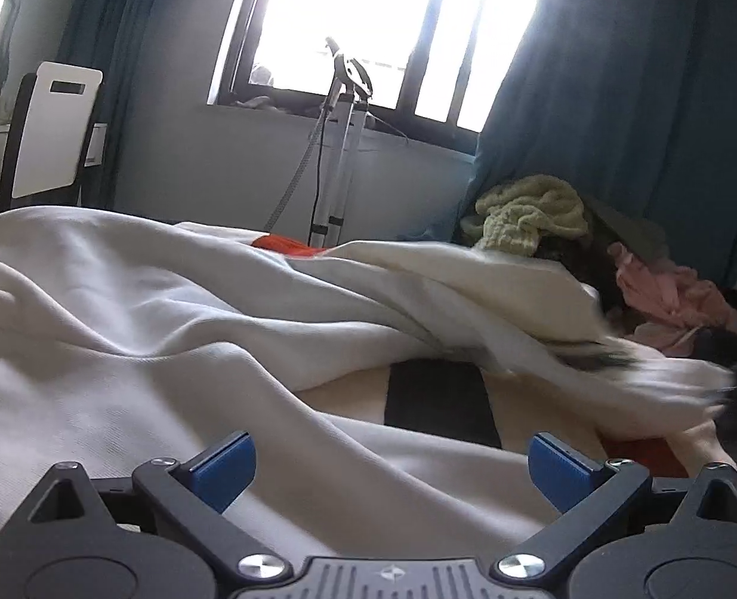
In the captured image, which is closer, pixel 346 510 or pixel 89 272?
pixel 346 510

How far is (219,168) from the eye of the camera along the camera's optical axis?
1.686 metres

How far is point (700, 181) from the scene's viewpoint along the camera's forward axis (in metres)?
1.528

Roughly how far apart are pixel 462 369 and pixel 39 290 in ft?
1.229

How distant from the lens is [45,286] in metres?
0.320

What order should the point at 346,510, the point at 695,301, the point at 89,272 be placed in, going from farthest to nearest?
1. the point at 695,301
2. the point at 89,272
3. the point at 346,510

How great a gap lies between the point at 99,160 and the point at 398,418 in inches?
70.35

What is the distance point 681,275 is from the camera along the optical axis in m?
1.277

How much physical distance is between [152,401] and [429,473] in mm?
173

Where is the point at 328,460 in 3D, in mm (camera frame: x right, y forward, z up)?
(-22, 228, -85)

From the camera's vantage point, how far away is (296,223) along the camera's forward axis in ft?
5.375

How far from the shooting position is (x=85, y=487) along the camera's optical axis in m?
0.074

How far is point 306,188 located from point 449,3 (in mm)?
1008

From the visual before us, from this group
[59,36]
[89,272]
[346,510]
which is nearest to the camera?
[346,510]

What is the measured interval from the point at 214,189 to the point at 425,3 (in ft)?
3.845

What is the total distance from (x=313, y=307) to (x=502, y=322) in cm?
17.2

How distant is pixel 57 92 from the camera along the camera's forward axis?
0.923 metres

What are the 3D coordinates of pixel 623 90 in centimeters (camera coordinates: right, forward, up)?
(99.6, 143.1, 85.2)

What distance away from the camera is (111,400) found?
0.771 feet

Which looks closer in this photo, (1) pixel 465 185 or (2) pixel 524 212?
(2) pixel 524 212

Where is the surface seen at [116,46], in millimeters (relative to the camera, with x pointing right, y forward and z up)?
(-1045, 1411, 1053)

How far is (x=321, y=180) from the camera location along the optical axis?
62.57 inches

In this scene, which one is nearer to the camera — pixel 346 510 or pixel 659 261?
pixel 346 510
